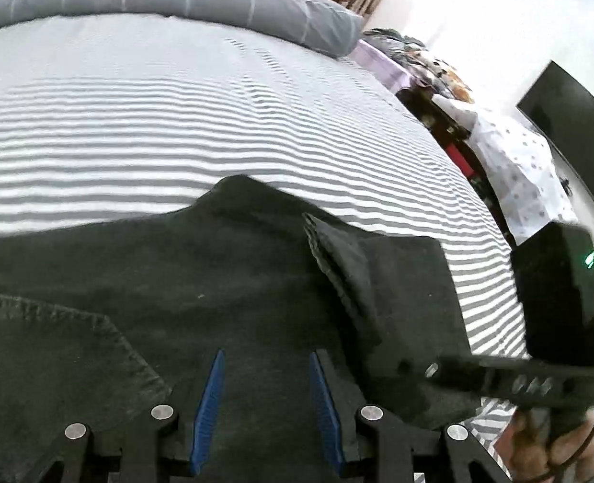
Q1. What's the camera-distance offset of the point at 151,208 beyond the point at 119,294?
A1. 5.4cm

Q2. What distance separates the point at 241,150 from the camera?
A2. 29.3cm

Q3. Check whether the distance from the camera to the point at 498,254 exceeds 110cm. (yes/no)
A3. no

Q4. How far into the scene is the point at 293,193, counting from the camera?
A4. 28.6cm

Q5. Along the viewing direction, how far away is the point at 117,285?
A5. 14.8cm

Q6. Let me know the depth of the point at 501,349.
A6. 32.1cm

Q7. what's the real distance the point at 241,150 to the point at 119,294
A7. 19.8cm

Q8. Checking: how far is the point at 151,208 from the point at 498,254?
A8. 61.4cm

